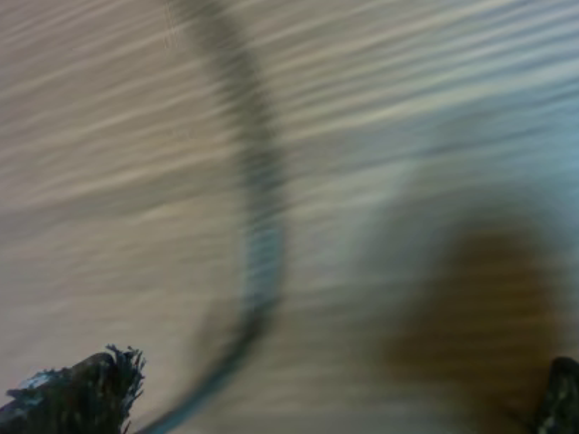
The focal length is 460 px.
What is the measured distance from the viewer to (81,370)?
0.08 metres

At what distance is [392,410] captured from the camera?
108mm

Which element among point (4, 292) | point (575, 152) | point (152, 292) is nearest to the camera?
point (575, 152)

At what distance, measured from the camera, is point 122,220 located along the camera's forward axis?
5.93 inches

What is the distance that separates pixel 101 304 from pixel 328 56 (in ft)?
0.34

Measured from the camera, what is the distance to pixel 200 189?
13.9cm

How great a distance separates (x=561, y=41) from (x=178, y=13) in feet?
0.37

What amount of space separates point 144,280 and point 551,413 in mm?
114

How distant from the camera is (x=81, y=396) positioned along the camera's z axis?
3.19 inches

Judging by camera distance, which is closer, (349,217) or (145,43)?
(349,217)

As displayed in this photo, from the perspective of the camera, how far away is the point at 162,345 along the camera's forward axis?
13.9cm

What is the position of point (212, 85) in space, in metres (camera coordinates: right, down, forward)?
(-0.023, -0.039, 0.141)

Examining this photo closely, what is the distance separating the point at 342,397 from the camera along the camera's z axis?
0.11 m

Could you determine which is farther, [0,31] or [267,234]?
[0,31]

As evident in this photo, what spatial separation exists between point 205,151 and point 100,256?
0.161 ft

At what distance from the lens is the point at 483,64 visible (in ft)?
0.35

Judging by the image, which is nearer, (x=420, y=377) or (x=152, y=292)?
(x=420, y=377)

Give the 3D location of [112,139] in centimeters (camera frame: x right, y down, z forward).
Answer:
(-5.7, -2.5, 15.6)

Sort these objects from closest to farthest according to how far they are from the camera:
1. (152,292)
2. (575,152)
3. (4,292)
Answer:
1. (575,152)
2. (152,292)
3. (4,292)

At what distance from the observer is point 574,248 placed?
0.09 metres

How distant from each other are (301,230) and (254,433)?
55 mm

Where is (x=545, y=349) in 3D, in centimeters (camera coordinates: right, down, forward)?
(5.6, 2.9, 9.5)
